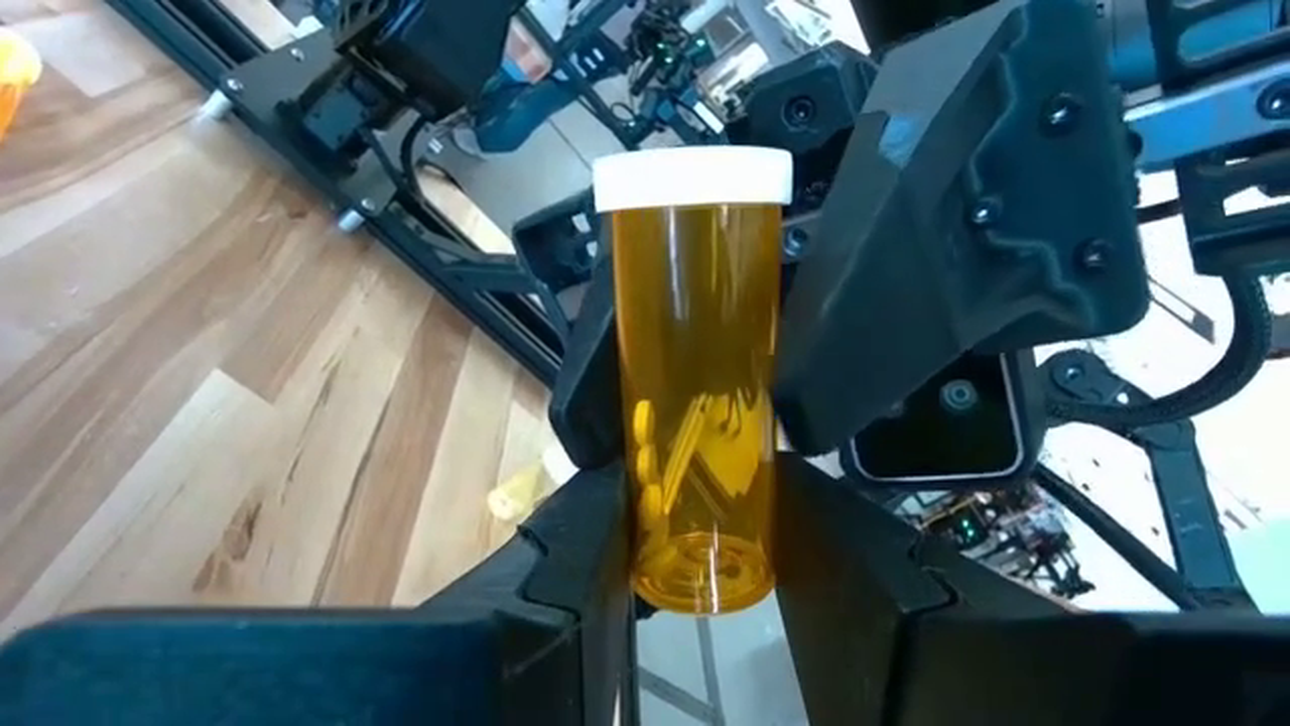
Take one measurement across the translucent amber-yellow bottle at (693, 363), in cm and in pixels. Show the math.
True span ≈ 6.4 cm
Opposite edges: (693, 148), (693, 612)
Span in pixels = 612 - 148 = 464 px
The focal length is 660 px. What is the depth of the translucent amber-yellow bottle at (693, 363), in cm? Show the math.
Depth = focal length × true span / span in pixels = 660 × 6.4 / 464 = 9.1 cm
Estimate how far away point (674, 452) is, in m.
0.092
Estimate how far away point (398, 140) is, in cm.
51.0
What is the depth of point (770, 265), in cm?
9.1
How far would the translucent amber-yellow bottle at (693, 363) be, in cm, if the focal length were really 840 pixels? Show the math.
Depth = focal length × true span / span in pixels = 840 × 6.4 / 464 = 11.6 cm
